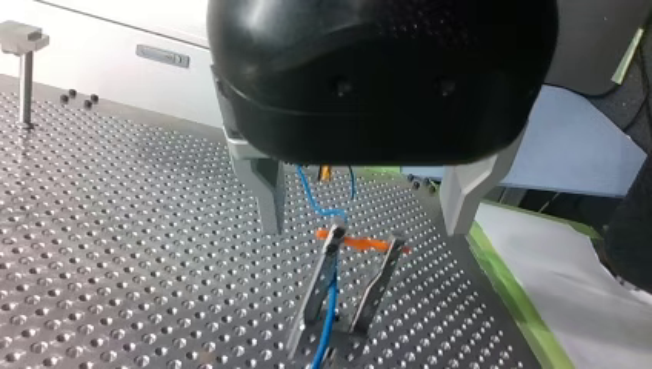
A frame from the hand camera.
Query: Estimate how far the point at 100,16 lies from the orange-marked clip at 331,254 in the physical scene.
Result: 109.3 cm
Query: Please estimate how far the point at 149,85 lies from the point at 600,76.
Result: 108.4 cm
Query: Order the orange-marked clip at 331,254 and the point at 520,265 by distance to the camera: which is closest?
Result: The orange-marked clip at 331,254
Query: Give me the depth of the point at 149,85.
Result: 111.5 cm
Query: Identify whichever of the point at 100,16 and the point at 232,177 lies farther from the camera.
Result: The point at 100,16
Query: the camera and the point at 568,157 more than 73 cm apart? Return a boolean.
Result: True
